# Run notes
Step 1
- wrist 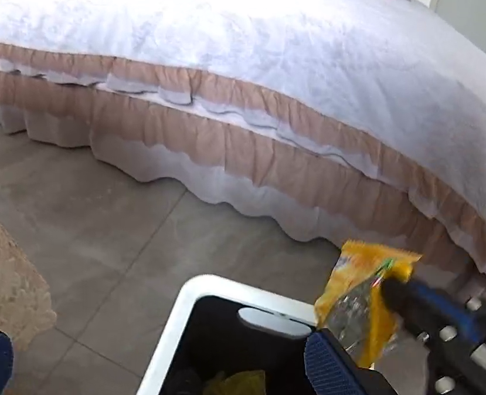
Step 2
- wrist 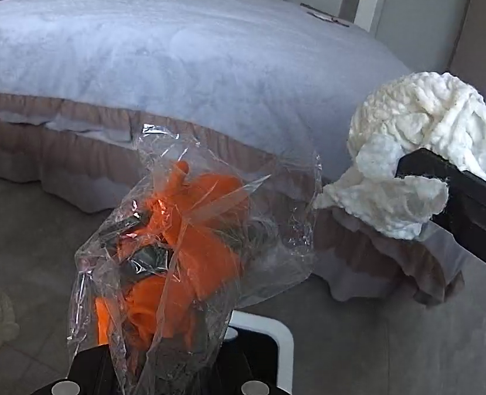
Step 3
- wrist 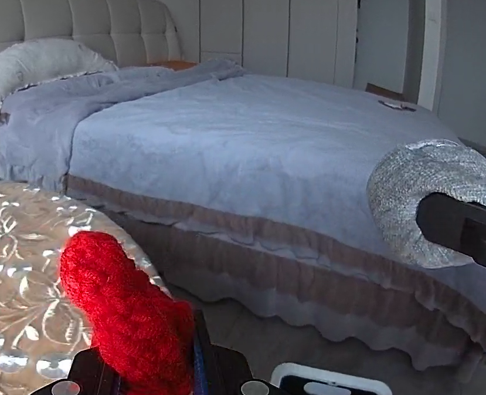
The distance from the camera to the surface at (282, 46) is three hundred fifteen centimetres.
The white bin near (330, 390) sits fifty-two centimetres from the camera.
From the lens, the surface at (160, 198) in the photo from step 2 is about ten centimetres away.
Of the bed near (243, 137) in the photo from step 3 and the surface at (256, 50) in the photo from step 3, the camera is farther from the surface at (256, 50) in the photo from step 3.
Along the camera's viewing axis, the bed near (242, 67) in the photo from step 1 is fifty-nine centimetres out.
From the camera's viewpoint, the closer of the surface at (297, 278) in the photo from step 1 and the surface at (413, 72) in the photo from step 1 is the surface at (413, 72) in the photo from step 1.
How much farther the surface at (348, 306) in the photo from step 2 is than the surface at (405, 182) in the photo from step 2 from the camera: seventy-six centimetres.
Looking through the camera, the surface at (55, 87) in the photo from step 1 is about seventy-five centimetres away.
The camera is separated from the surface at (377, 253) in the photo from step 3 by seventy-nine centimetres.
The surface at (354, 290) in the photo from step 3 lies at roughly eighty-six centimetres from the camera.
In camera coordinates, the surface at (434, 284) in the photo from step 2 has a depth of seventy centimetres.
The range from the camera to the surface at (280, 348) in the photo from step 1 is thirty-nine centimetres.
